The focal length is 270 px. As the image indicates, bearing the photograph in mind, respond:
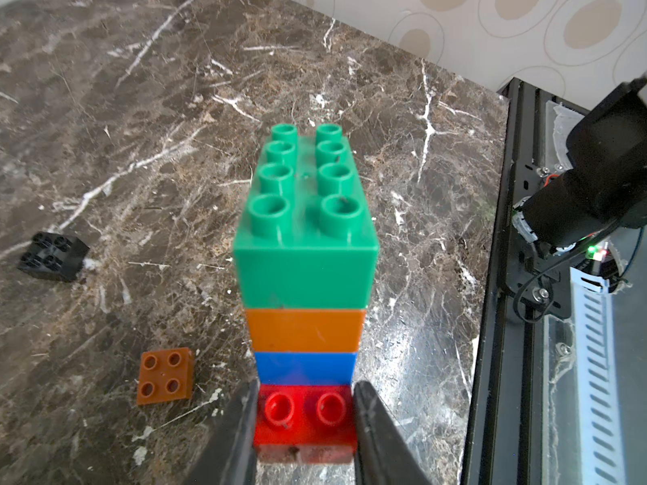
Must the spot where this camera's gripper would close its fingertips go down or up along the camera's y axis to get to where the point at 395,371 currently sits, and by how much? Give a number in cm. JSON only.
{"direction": "down", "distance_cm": 5.4}

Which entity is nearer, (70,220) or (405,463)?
(405,463)

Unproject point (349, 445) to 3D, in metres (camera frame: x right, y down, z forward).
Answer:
(0.008, 0.057, 0.082)

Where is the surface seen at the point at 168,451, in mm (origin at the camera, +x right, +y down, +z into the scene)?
(-108, 136, 181)

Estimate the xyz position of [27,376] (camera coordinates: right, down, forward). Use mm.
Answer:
(-214, 91, 180)

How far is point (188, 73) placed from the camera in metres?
0.354

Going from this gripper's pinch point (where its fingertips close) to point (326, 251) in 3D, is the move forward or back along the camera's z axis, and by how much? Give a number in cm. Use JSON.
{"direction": "back", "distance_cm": 3.7}

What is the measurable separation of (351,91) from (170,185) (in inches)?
11.25

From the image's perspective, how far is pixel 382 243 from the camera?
0.978 feet

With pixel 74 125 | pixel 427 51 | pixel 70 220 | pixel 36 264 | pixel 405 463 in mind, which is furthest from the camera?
pixel 427 51

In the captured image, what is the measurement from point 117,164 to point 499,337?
0.420m

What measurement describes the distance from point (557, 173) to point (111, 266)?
0.546 metres

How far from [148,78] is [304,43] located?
0.243 metres

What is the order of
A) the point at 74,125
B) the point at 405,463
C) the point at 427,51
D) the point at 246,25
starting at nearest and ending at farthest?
the point at 405,463
the point at 74,125
the point at 246,25
the point at 427,51

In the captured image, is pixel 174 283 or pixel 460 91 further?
pixel 460 91

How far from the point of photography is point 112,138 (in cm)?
28.3

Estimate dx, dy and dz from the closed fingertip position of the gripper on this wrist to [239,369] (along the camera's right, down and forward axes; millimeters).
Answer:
(-61, 45, 119)

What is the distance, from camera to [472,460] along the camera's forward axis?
223 mm

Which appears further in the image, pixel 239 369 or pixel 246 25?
pixel 246 25

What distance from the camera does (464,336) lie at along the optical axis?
0.271m

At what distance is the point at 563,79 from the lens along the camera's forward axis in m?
0.497

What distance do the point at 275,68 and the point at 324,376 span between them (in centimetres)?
42.3

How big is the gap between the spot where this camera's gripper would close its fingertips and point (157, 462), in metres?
0.163

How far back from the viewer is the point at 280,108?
1.178ft

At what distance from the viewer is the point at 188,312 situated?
22.3cm

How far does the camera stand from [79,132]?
27.8cm

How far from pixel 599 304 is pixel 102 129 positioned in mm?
576
